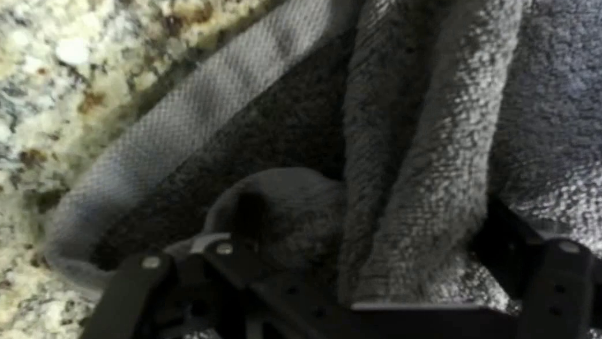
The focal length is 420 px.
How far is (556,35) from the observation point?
0.16 metres

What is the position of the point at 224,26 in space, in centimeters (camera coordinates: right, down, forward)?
(-2.8, -5.2, 15.5)

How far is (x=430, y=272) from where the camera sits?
0.408 ft

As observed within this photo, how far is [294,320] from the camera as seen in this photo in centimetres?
8.6

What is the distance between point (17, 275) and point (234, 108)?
0.330 feet

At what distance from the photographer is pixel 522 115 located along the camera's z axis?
160mm

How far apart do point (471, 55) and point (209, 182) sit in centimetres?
10.0

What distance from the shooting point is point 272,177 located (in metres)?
0.15

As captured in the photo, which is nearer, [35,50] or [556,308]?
[556,308]

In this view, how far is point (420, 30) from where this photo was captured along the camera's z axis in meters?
0.15

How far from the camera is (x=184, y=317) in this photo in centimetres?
10.7

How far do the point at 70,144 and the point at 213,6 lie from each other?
0.07 metres

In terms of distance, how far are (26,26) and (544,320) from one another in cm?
17.0

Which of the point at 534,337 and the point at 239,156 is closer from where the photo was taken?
the point at 534,337

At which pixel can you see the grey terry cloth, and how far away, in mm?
(575,51), 162 mm

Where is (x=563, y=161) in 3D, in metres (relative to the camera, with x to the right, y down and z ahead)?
(0.095, -0.003, 0.156)

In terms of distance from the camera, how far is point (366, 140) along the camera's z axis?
0.15m
